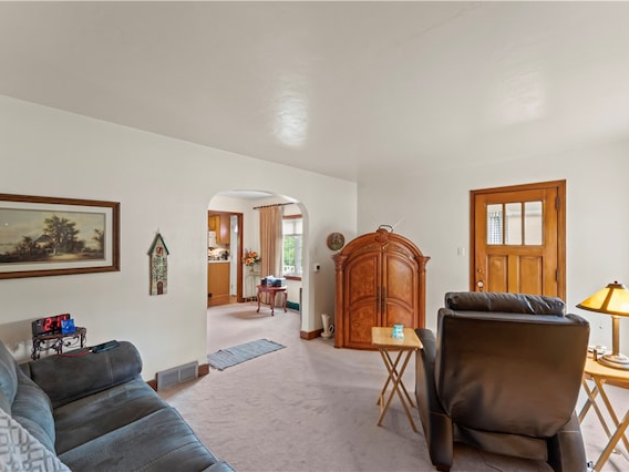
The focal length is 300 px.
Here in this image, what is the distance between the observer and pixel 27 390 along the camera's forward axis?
5.20 ft

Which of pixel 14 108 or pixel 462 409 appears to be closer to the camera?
pixel 462 409

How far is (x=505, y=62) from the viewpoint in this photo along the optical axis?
170cm

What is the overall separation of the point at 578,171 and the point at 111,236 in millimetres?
4881

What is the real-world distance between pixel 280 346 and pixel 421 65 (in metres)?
3.72

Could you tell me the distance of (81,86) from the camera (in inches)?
79.6

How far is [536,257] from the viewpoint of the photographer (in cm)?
364

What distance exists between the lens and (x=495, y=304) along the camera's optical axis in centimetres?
184

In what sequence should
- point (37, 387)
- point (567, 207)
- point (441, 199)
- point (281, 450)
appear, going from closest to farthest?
point (37, 387) < point (281, 450) < point (567, 207) < point (441, 199)

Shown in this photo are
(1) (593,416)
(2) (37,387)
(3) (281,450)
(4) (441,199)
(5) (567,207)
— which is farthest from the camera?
(4) (441,199)

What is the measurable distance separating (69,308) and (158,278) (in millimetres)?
703

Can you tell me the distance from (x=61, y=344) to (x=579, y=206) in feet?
16.8

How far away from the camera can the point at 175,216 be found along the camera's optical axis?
307 centimetres

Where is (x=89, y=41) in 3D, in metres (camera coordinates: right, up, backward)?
(-1.16, 1.00, -1.55)

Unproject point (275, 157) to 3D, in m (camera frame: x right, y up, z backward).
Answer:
(-0.49, 0.98, -3.76)

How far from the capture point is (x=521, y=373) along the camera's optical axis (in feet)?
5.48

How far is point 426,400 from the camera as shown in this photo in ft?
6.57

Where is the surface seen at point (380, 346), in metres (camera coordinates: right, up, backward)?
(0.49, -0.82, -2.22)

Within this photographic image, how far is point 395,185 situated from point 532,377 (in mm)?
3650

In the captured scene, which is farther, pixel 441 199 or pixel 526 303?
pixel 441 199

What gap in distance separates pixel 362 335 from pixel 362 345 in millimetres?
131

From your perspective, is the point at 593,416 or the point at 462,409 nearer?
the point at 462,409

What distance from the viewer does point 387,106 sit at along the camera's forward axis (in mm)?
2287
